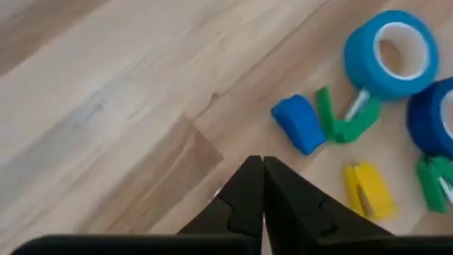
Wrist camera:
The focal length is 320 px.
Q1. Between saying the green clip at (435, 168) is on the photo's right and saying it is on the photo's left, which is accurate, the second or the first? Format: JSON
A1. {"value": "the first"}

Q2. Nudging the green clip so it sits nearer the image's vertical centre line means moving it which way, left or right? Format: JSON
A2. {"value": "left"}

